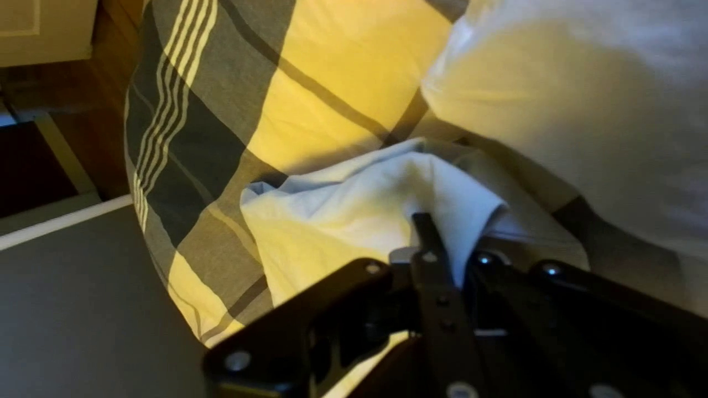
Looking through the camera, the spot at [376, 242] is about 7.3 inches away.
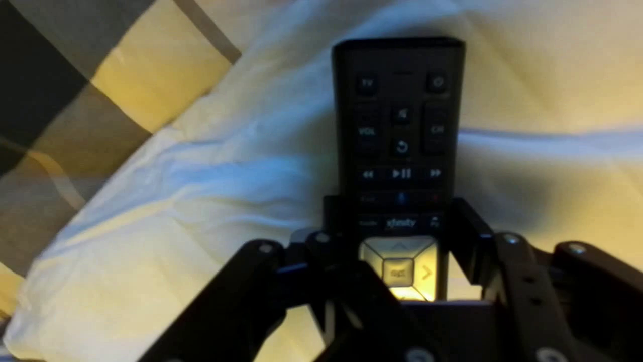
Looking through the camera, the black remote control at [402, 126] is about 5.2 inches away.
